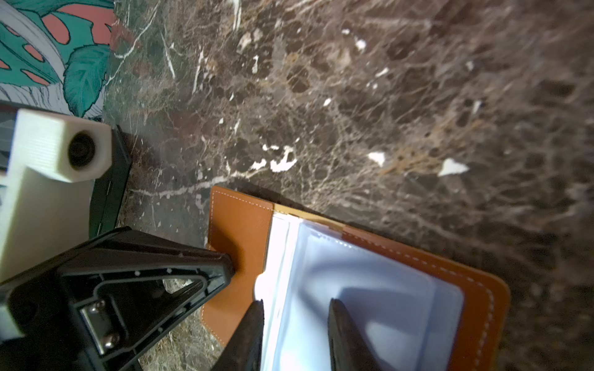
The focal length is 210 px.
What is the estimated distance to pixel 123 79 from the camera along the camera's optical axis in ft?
1.209

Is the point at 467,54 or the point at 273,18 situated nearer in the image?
the point at 467,54

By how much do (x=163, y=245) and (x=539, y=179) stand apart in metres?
0.181

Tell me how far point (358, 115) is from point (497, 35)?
0.170 ft

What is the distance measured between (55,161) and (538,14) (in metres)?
0.203

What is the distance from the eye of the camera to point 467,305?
0.231 ft

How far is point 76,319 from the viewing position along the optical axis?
0.105 m

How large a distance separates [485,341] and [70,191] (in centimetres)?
20.9

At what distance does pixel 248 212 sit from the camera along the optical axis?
13.5 cm

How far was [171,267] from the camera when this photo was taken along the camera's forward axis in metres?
0.119

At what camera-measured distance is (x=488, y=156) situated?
7.3 centimetres

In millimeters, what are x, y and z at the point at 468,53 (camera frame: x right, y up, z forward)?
(65, 49, 78)

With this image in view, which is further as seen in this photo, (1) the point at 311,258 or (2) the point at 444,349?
(1) the point at 311,258

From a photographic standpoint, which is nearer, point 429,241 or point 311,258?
point 429,241

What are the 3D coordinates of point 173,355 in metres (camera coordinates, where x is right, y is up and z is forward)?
(-0.119, -0.149, 0.203)

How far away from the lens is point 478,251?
73mm

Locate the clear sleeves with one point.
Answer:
[369, 289]

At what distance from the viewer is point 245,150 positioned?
15.3 centimetres
